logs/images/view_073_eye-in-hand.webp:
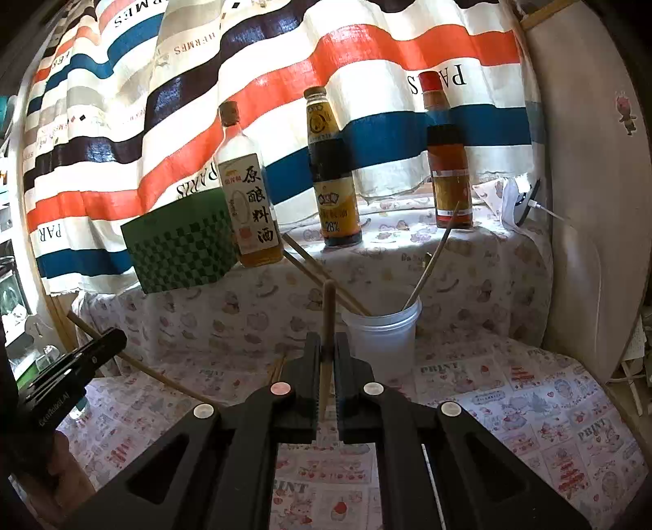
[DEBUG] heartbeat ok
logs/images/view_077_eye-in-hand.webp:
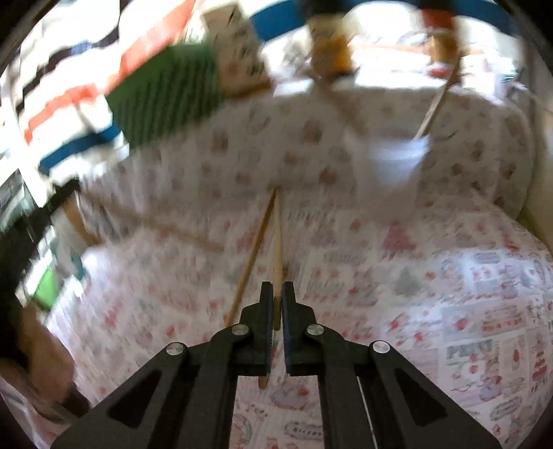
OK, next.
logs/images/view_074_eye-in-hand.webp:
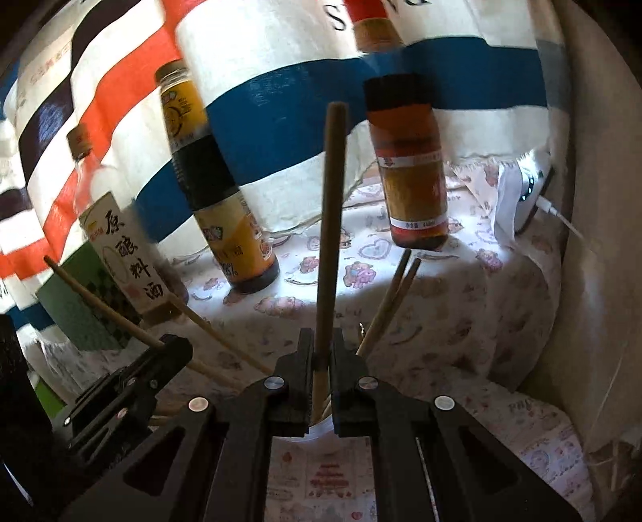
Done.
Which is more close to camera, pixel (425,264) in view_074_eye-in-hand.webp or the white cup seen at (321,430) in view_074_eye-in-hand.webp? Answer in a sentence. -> Of the white cup seen at (321,430) in view_074_eye-in-hand.webp and pixel (425,264) in view_074_eye-in-hand.webp, the one nearer the lens is the white cup seen at (321,430) in view_074_eye-in-hand.webp.
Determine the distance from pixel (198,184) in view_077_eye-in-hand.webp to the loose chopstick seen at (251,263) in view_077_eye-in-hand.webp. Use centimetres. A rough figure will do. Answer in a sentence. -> Pixel (198,184) in view_077_eye-in-hand.webp and the loose chopstick seen at (251,263) in view_077_eye-in-hand.webp are 19 centimetres apart.
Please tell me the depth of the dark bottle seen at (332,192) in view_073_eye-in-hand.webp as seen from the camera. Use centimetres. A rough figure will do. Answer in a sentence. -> In camera coordinates, the dark bottle seen at (332,192) in view_073_eye-in-hand.webp has a depth of 33 centimetres.
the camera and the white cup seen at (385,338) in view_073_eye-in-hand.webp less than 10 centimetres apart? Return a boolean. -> false
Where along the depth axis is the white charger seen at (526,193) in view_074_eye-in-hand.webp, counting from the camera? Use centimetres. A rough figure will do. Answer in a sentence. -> The white charger seen at (526,193) in view_074_eye-in-hand.webp lies at roughly 17 centimetres from the camera.
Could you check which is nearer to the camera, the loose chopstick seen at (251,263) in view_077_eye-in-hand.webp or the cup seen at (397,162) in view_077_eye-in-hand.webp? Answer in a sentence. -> Depth-wise, of the loose chopstick seen at (251,263) in view_077_eye-in-hand.webp and the cup seen at (397,162) in view_077_eye-in-hand.webp, the nearer is the cup.
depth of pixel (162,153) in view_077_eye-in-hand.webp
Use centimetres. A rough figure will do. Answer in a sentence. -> Looking through the camera, pixel (162,153) in view_077_eye-in-hand.webp is about 31 centimetres away.
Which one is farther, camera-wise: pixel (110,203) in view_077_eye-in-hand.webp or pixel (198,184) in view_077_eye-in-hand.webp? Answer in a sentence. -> Between pixel (198,184) in view_077_eye-in-hand.webp and pixel (110,203) in view_077_eye-in-hand.webp, the one that lies farther from the camera is pixel (110,203) in view_077_eye-in-hand.webp.
